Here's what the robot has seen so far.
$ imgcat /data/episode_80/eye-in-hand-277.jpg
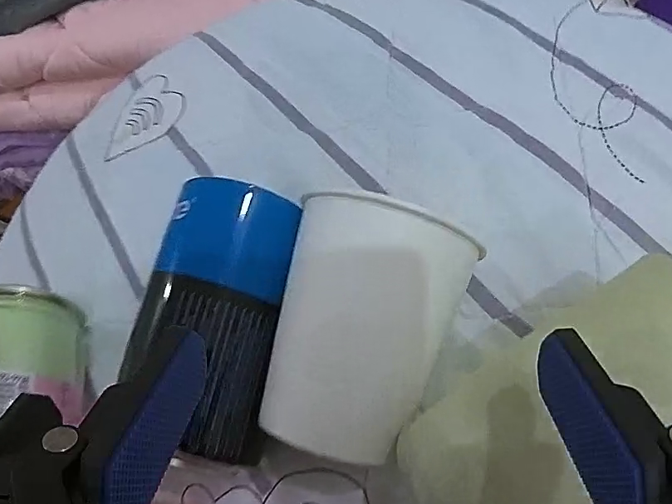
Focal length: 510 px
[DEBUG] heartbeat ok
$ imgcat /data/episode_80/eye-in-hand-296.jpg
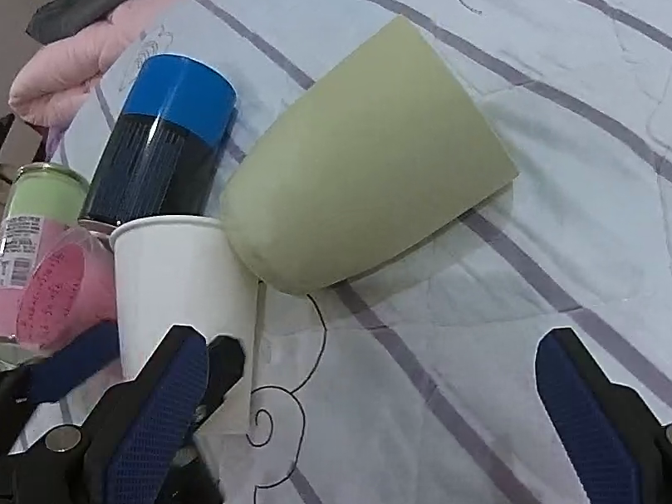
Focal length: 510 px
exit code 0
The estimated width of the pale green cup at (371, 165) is 2.8 in.
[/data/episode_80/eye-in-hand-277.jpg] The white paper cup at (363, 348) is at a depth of 6.3 in.
